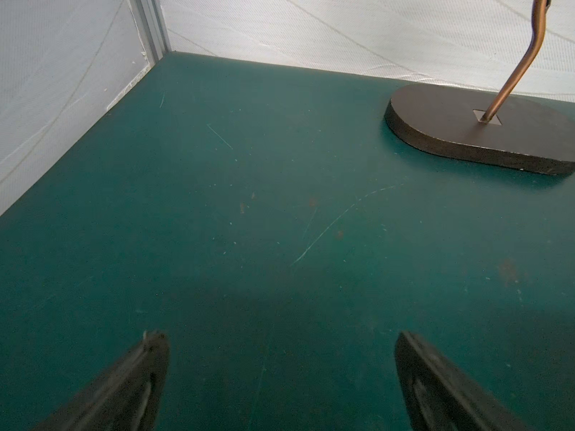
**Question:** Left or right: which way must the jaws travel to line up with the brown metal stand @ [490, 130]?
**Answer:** Right.

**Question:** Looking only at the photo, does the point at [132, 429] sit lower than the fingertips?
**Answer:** Yes.

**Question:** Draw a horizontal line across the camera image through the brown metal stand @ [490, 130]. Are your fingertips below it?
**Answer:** Yes.

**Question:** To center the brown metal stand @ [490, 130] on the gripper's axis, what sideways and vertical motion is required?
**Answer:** 22.3 cm to the right and 4.2 cm up.

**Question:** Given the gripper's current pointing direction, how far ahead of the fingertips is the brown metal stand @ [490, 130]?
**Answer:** About 20.3 cm.

